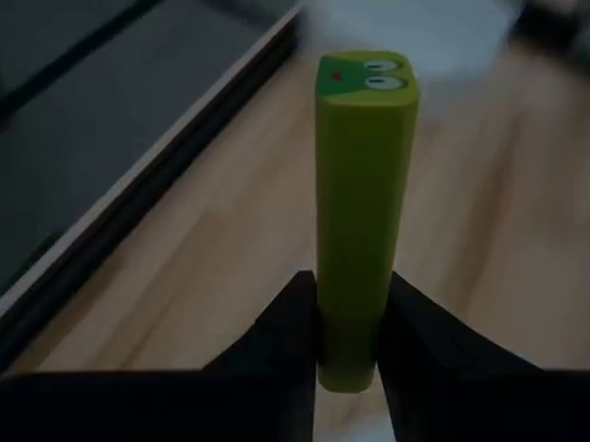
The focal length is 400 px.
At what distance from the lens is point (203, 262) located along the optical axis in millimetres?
326

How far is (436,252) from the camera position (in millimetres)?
352

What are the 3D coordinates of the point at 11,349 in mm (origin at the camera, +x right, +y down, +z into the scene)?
(-191, 87, 274)

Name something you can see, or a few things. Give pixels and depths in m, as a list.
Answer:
- yellow-green block (365, 184): 0.068 m

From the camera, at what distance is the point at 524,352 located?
0.317 meters

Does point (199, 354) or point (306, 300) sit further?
point (199, 354)

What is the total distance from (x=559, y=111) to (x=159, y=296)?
0.475 m

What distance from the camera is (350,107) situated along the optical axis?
0.200 feet

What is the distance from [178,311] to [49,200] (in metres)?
1.167

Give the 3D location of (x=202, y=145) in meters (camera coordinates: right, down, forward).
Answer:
(-0.085, -0.069, 0.371)

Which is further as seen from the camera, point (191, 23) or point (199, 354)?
point (191, 23)

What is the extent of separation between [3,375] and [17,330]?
3.1 centimetres

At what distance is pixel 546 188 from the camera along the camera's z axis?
15.61 inches

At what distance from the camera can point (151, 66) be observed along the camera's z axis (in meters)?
1.533

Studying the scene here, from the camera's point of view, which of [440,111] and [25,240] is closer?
[440,111]

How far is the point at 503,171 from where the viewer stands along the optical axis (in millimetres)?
401

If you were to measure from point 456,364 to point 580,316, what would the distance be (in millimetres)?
365

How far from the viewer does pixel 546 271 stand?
0.354m
